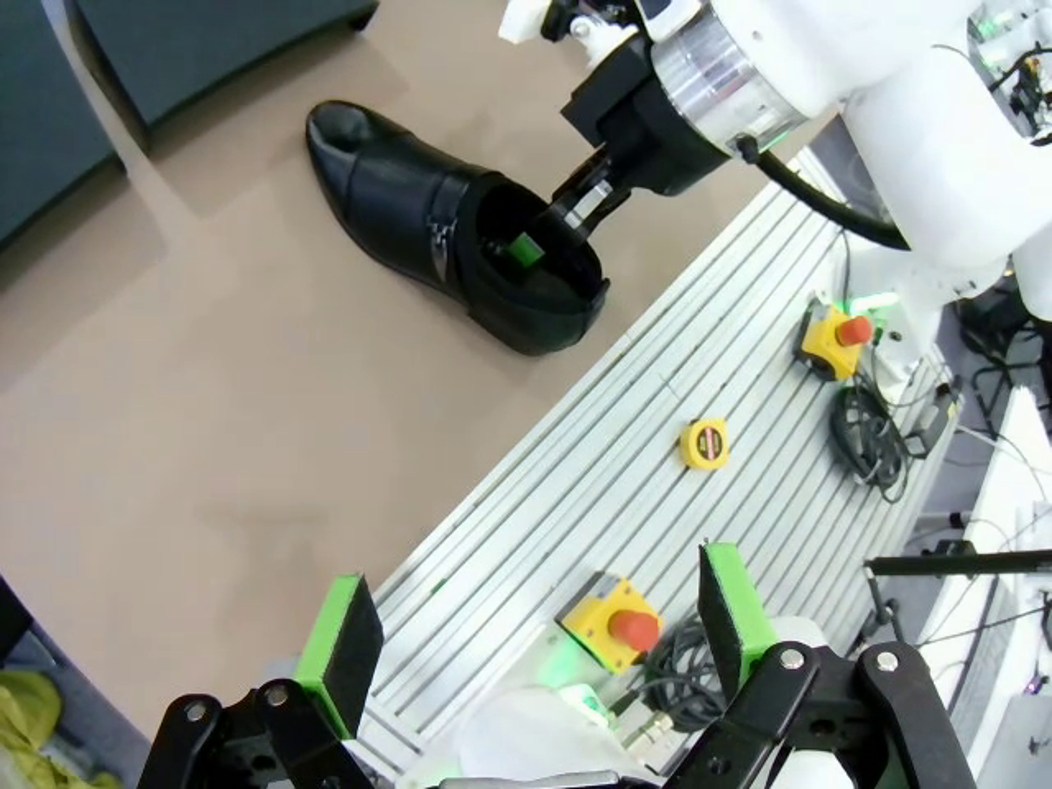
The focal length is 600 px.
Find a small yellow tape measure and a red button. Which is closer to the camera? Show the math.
Small yellow tape measure: at (702, 442), depth ≈ 66.8 cm
Red button: at (633, 628), depth ≈ 52.2 cm
Comparison: 52.2 < 66.8
Answer: red button
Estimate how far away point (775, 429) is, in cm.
74.4
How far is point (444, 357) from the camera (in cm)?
45.0
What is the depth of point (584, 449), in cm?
63.8
